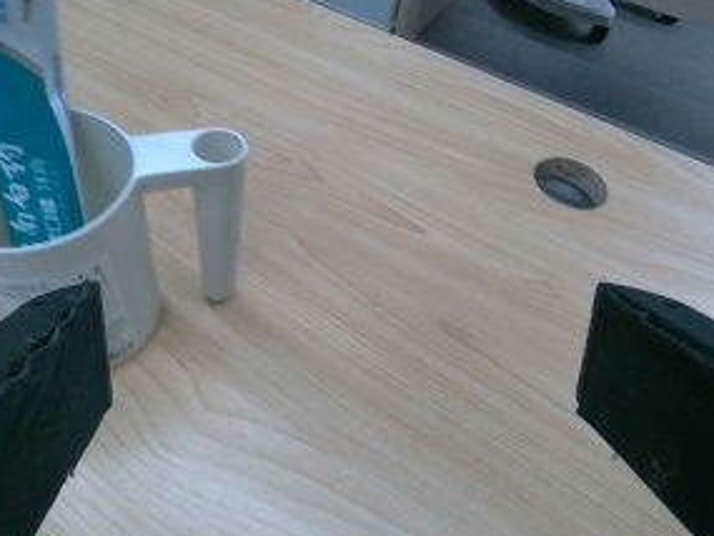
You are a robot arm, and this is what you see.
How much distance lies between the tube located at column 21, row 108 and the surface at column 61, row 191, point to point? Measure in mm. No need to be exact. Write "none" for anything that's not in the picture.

33 millimeters

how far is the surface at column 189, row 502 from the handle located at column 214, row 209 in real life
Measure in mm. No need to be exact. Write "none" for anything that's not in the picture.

121 millimeters

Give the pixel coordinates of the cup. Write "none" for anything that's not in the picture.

column 129, row 286

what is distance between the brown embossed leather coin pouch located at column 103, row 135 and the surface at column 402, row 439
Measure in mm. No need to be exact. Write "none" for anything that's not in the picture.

none

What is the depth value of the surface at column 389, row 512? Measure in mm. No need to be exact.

230 millimeters

